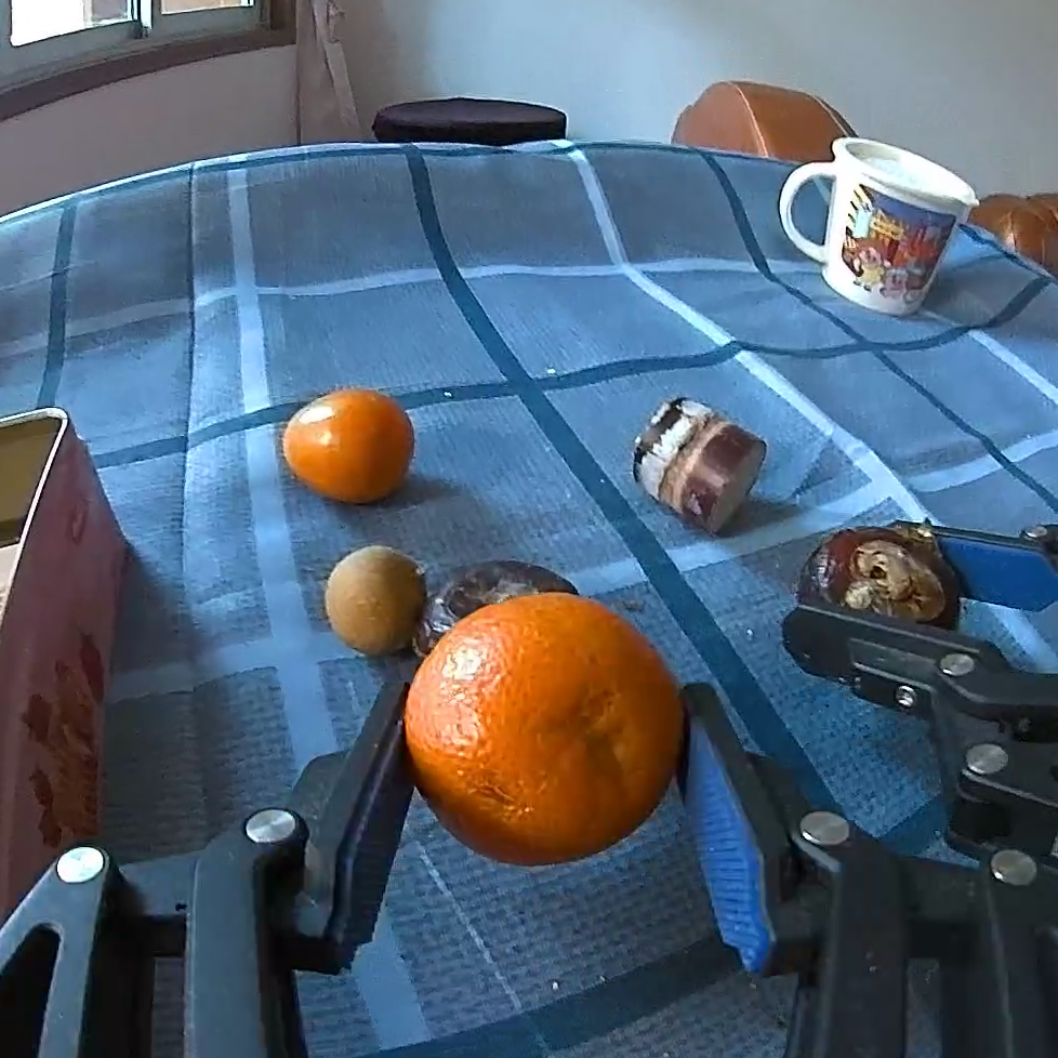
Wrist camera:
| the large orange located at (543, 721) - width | 4.3cm. |
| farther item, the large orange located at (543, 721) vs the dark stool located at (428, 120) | The dark stool. |
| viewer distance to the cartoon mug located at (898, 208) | 32.0cm. |
